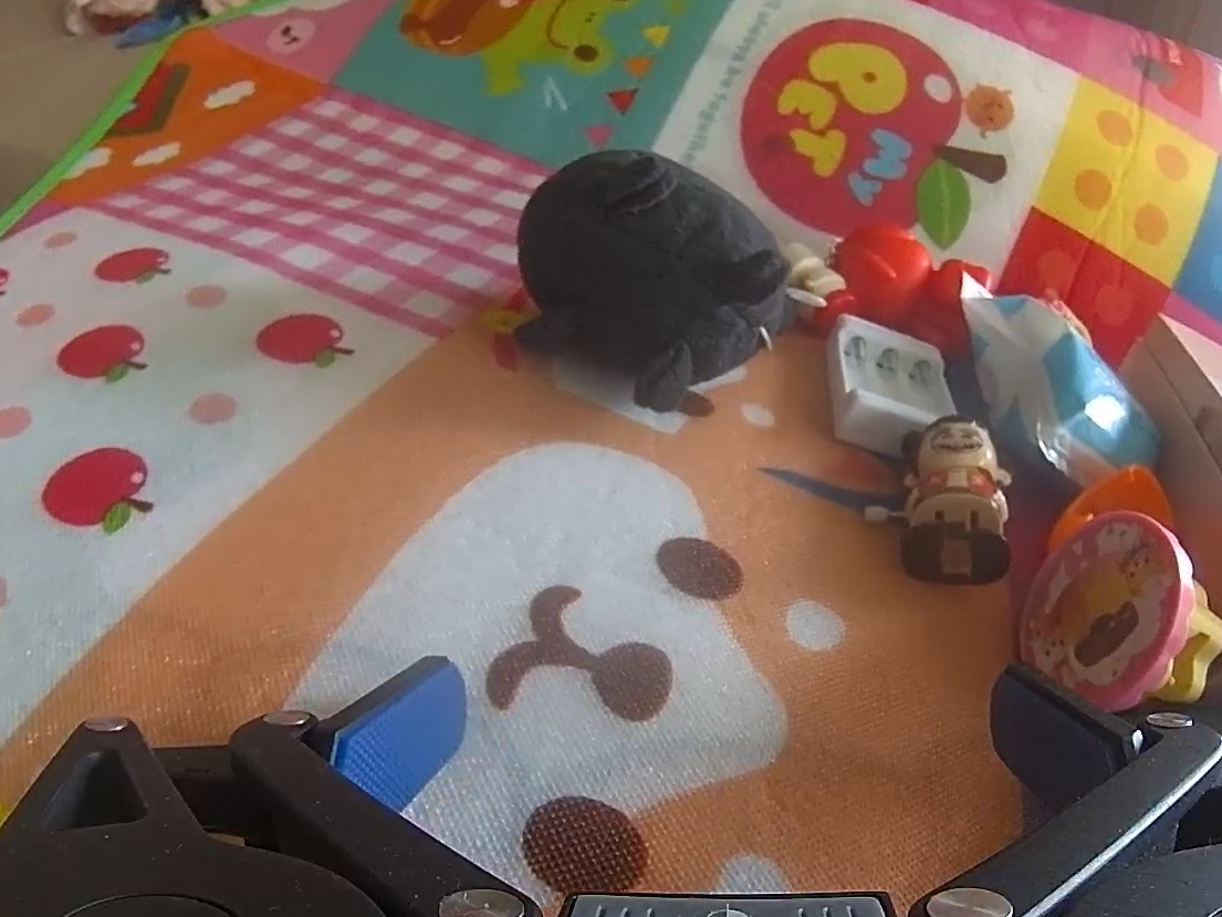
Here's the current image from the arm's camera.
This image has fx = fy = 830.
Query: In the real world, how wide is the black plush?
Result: about 0.090 m
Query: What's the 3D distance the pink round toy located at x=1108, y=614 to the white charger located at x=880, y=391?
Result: about 0.133 m
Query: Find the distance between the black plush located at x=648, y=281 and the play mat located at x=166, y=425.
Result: about 0.144 m
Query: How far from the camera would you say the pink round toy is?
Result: about 0.196 m
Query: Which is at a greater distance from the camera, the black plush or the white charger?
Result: the white charger
